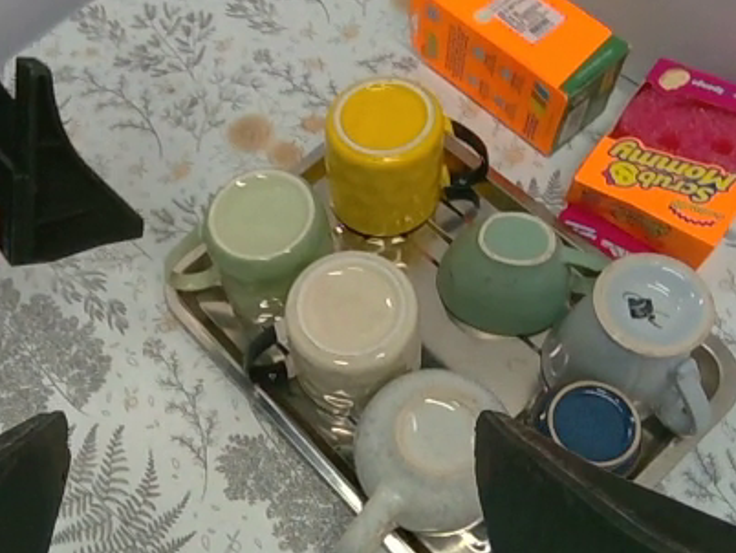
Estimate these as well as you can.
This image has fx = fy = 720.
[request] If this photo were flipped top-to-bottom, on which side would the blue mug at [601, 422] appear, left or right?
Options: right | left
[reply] right
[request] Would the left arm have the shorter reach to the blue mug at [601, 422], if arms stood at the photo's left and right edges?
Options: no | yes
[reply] no
